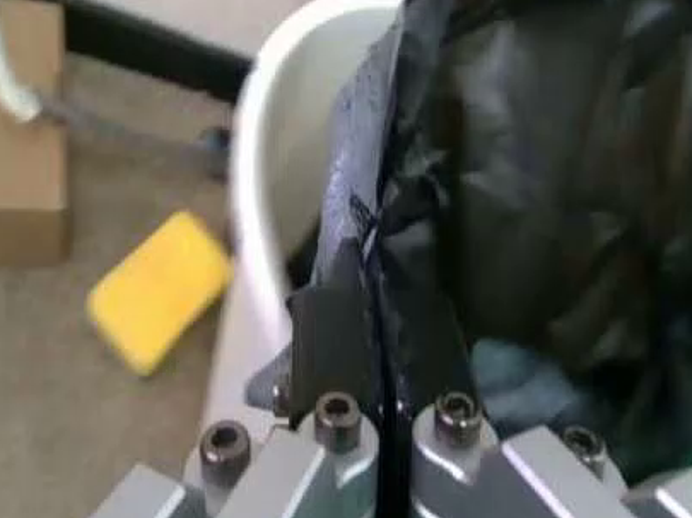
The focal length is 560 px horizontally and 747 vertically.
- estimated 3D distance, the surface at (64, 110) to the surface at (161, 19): 14.2 cm
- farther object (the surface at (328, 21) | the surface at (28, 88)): The surface at (28, 88)
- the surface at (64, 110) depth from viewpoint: 44.4 cm
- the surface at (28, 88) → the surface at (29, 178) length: 5.4 cm
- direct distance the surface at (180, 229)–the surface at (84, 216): 8.7 cm
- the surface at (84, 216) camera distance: 47.7 cm
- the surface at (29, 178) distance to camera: 41.0 cm
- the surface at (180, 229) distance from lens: 48.1 cm
